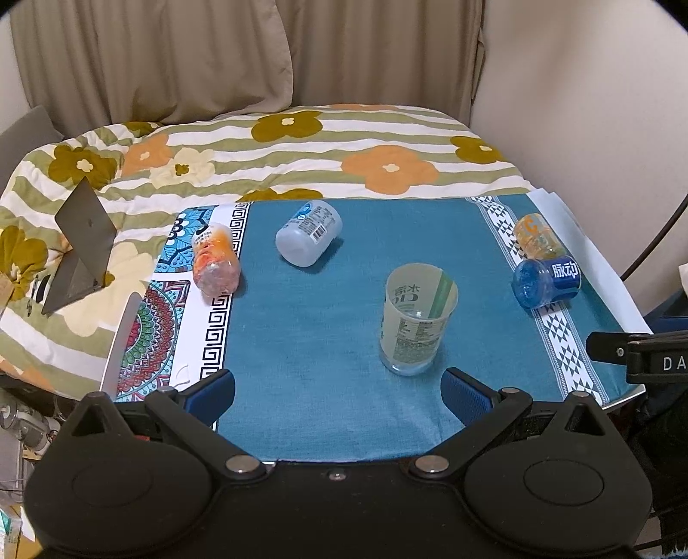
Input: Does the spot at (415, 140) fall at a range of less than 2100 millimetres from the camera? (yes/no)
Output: Yes.
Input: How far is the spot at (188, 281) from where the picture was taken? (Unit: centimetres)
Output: About 40.0 centimetres.
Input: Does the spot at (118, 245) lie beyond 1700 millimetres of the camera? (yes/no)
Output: No.
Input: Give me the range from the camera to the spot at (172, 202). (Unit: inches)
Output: About 32.1 inches.
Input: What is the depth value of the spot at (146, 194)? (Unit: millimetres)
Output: About 840 millimetres.
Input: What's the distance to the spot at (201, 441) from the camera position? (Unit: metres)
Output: About 0.067 metres.
